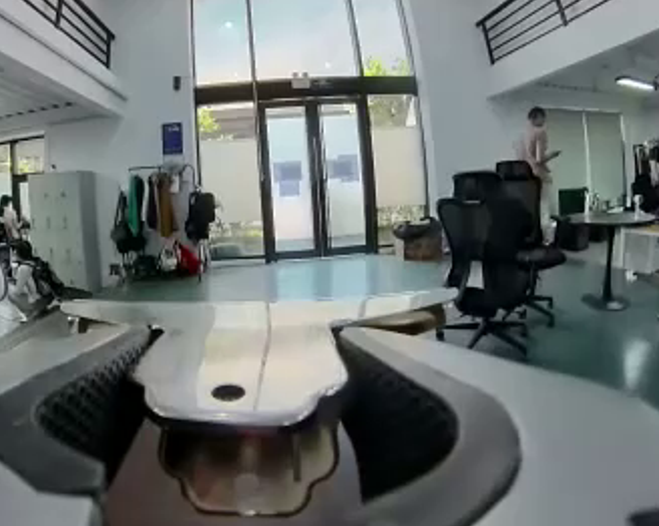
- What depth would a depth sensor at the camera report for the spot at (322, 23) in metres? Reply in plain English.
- The depth is 3.98 m.
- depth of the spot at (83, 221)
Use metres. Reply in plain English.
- It's roughly 3.20 m from the lens.
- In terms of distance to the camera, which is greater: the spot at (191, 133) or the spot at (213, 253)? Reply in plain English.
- the spot at (213, 253)
